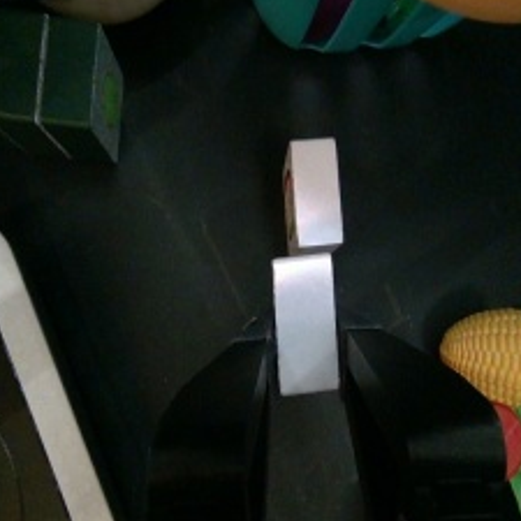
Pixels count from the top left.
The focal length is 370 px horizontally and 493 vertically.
The green block at (82, 98) is approximately 0.04 meters in width.
Looking through the camera, the teal basket is about 0.16 meters away.
